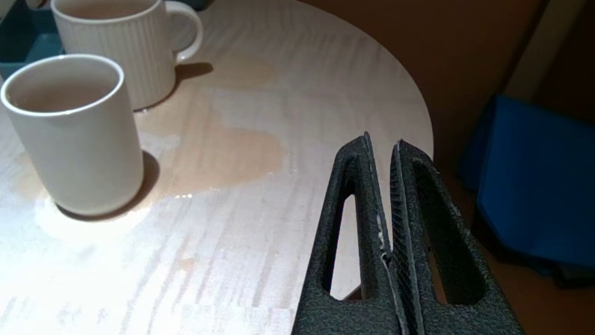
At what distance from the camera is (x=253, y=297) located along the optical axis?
324 mm

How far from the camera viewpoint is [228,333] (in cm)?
30.4

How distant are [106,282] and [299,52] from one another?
344 mm

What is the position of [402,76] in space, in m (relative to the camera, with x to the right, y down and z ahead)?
(0.119, -0.102, 0.535)

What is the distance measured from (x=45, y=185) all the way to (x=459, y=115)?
701 millimetres

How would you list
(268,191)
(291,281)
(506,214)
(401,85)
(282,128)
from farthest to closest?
(506,214) → (401,85) → (282,128) → (268,191) → (291,281)

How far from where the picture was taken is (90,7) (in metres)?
0.479

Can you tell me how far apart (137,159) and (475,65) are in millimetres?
610

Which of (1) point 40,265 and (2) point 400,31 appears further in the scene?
(2) point 400,31

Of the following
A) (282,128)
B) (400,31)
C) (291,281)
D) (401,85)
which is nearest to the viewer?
(291,281)

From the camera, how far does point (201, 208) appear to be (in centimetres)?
38.6

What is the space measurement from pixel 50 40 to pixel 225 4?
0.713 ft

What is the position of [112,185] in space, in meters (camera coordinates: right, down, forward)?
(-0.131, 0.013, 0.361)

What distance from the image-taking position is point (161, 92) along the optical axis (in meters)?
0.485

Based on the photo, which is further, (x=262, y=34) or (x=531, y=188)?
(x=531, y=188)

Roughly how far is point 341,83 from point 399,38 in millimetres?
294

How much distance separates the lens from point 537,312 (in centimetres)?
63.8

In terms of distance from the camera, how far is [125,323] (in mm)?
311

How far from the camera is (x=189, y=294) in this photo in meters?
0.327

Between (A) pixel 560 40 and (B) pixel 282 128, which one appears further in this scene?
(A) pixel 560 40

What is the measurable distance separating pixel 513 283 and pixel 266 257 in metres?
0.477

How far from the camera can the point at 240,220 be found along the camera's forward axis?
0.376 meters

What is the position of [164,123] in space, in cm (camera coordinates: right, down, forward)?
(-12.2, -4.1, 46.7)
